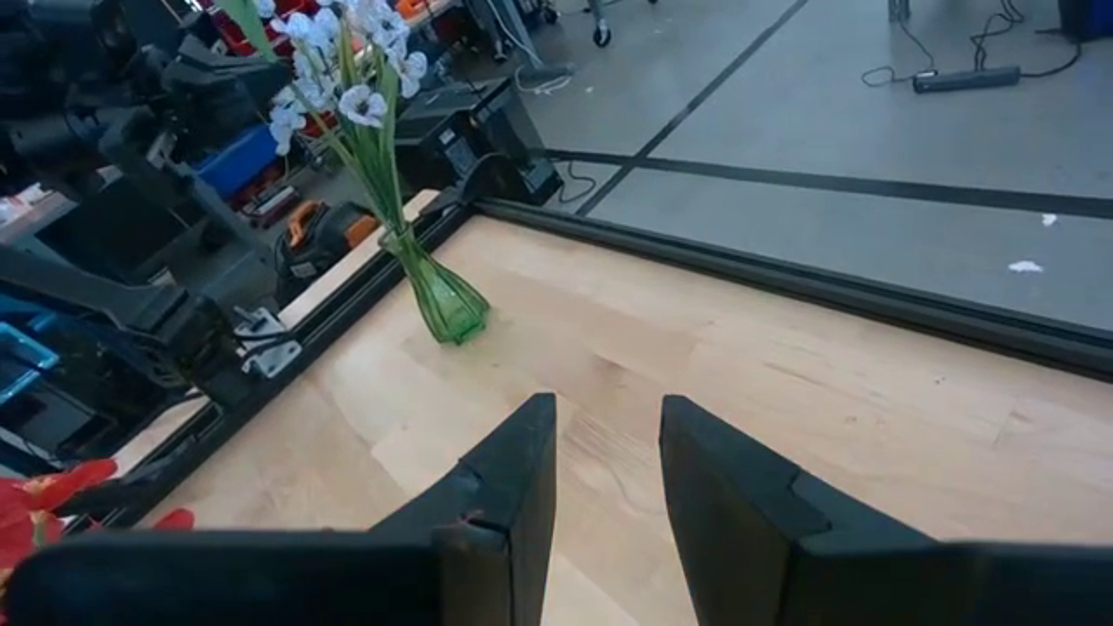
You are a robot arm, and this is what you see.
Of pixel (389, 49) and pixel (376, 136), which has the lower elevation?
pixel (376, 136)
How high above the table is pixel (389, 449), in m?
about 0.000 metres
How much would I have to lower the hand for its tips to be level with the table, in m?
about 0.248 metres
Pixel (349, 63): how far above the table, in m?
about 0.268 metres
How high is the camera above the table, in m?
about 0.332 metres
